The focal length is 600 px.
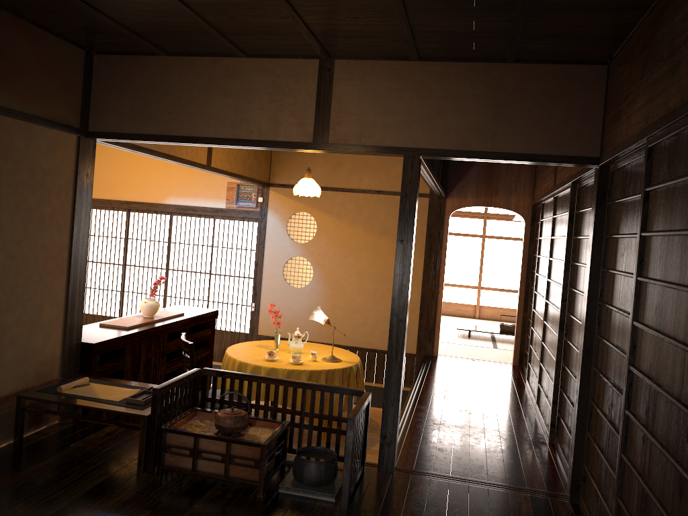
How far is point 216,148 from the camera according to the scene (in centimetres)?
631

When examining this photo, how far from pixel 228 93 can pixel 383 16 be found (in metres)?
1.37

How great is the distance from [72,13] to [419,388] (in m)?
4.37

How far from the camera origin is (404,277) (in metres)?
3.74

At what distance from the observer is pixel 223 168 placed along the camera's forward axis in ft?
21.4

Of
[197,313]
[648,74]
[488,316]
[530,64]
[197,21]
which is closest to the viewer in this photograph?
[648,74]

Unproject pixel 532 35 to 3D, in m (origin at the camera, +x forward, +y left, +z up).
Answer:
(3.15, -1.00, 1.09)

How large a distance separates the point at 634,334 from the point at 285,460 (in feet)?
7.05

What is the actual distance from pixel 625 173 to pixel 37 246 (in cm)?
356

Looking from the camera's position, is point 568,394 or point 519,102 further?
point 568,394

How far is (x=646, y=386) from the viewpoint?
236cm

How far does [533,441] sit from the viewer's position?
15.0 feet

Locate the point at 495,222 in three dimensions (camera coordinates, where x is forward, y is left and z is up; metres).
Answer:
(15.64, -3.98, 0.49)

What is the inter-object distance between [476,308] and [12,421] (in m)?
9.11

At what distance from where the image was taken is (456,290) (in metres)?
15.7

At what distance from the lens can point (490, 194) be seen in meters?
7.42

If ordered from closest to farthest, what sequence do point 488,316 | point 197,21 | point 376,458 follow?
1. point 197,21
2. point 376,458
3. point 488,316

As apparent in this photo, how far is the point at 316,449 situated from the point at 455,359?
13.7 feet

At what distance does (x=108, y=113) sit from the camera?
13.7 feet

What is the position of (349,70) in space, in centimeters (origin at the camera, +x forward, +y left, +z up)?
(383, -4, 110)

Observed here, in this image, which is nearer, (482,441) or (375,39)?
(375,39)

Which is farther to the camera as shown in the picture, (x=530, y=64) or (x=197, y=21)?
(x=530, y=64)

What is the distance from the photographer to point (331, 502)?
10.8 feet
